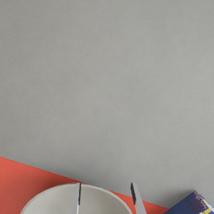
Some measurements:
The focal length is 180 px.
<question>Let me check the distance from point 144,122 to point 152,124. (in mm)</question>
<answer>11 mm</answer>
<question>Let me check the distance from point 127,128 to point 46,201. (in mm)</question>
<answer>148 mm</answer>
<question>Let me check the distance from point 83,133 to point 180,20. (in mm)</question>
<answer>164 mm</answer>
<question>How far back from point 36,3 is point 152,124 along the optical axis? (in mm)</question>
<answer>50 mm</answer>
<question>How far away from the viewer does point 83,133 sit? (in mm)</question>
<answer>219 mm</answer>
<question>Which of point 180,20 and point 46,201 is at the greater distance from the camera?</question>
<answer>point 46,201</answer>
<question>What's the camera's distance to point 144,122? (in mm)</question>
<answer>220 mm</answer>
